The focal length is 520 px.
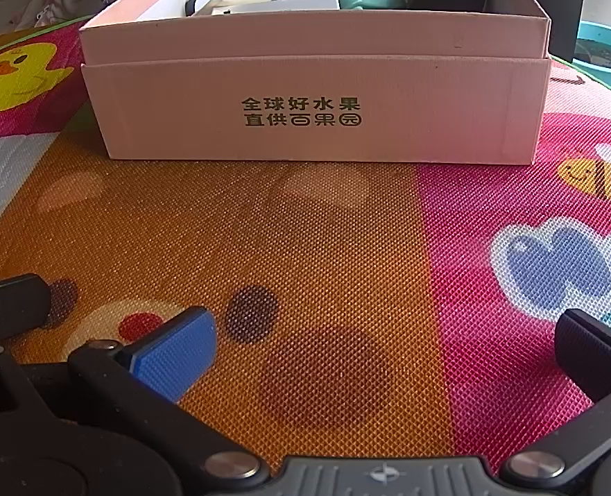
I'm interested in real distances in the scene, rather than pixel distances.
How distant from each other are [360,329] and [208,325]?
0.181ft

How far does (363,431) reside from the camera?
0.448ft

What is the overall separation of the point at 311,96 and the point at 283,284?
78 millimetres

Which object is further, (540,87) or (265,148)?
(265,148)

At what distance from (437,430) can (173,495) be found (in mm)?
97

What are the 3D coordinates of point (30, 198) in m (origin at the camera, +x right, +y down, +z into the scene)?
(-0.137, -0.020, 0.230)

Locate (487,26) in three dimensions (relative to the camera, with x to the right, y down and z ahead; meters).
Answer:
(0.067, -0.082, 0.172)

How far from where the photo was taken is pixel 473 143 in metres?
0.21

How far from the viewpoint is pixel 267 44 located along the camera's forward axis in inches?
7.50

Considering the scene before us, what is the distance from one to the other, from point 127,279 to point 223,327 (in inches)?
1.84

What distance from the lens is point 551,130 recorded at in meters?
0.23

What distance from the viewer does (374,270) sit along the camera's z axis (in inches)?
7.03

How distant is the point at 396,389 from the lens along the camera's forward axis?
145mm

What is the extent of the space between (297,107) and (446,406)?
131 millimetres

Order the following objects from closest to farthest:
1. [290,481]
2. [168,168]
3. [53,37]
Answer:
[290,481]
[168,168]
[53,37]

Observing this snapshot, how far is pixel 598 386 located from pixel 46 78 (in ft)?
1.26

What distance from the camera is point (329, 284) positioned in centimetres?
17.6

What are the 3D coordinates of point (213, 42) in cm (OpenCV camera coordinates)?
(-3.8, -8.0, 19.3)

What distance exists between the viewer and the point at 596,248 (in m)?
0.17

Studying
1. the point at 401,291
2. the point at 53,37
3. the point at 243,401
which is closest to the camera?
the point at 243,401

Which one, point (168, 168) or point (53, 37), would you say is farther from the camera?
point (53, 37)

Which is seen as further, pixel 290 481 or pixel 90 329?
pixel 90 329

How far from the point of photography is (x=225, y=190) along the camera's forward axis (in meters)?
0.22
